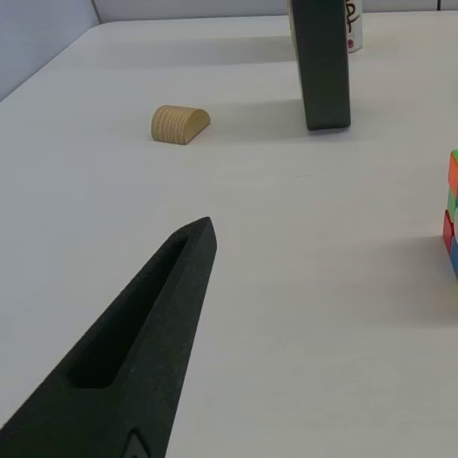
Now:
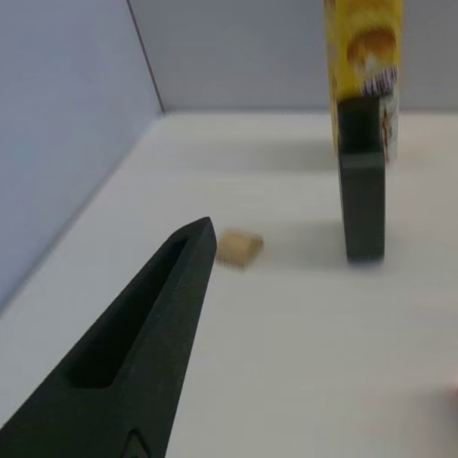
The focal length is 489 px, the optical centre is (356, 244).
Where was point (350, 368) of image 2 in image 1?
[312, 225]
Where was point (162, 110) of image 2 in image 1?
[99, 21]
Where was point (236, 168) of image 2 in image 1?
[182, 63]
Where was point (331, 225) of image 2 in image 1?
[289, 103]
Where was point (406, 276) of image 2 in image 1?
[377, 142]
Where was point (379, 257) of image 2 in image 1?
[345, 128]
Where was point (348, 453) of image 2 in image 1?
[311, 305]
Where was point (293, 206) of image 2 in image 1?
[246, 90]
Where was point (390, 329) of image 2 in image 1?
[360, 187]
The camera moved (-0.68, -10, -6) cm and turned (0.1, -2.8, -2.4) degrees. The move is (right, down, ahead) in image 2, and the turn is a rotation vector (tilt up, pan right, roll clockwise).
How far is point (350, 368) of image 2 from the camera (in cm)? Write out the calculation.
Same point in image 1: (312, 225)
Lens distortion: small
Without the rotation = (312, 225) rotated by (-0.1, 2.8, 2.4) degrees = (337, 225)
Parallax in y = 225 - 368 = -143 px
Pixels from centre = 225 - 244 = -19 px
Depth = (focal length * move down - pixels from centre * move ahead) / parallax = (489 * (-10) - (-19) * (-6)) / (-143) = (-4890 - 114) / (-143) = -5004 / (-143) = 35.0 cm
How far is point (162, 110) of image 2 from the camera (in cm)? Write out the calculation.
Same point in image 1: (99, 21)
Lens distortion: small
Without the rotation = (99, 21) rotated by (-0.1, 2.8, 2.4) degrees = (138, 17)
Parallax in y = 17 - 110 = -93 px
Pixels from centre = 17 - 244 = -227 px
Depth = (focal length * move down - pixels from centre * move ahead) / parallax = (489 * (-10) - (-227) * (-6)) / (-93) = (-4890 - 1362) / (-93) = -6252 / (-93) = 67.2 cm
